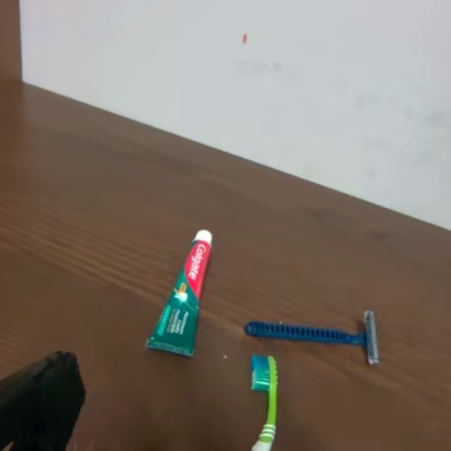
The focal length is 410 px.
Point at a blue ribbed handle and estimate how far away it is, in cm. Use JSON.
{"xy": [279, 331], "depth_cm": 33.6}
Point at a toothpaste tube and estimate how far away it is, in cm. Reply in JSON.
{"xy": [171, 338], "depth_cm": 29.6}
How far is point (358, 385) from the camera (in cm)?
31.6
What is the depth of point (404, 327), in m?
0.390
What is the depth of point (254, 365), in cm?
29.4
